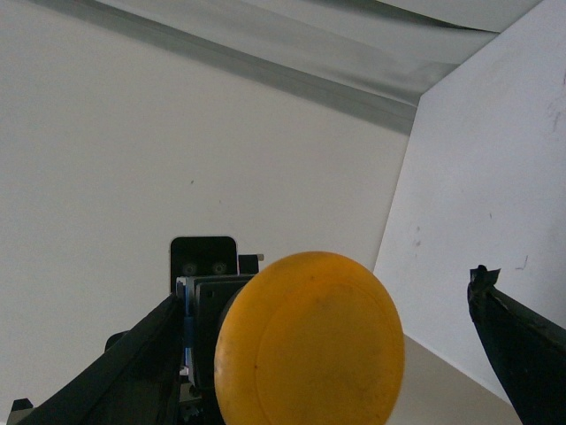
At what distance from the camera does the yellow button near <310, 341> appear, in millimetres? 71
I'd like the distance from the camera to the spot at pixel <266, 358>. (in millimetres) 69
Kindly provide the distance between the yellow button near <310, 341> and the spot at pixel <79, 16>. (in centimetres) 83
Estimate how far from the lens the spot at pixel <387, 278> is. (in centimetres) 69
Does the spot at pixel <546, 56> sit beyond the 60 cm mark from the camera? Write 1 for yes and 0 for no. 0
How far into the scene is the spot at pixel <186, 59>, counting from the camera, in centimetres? 70
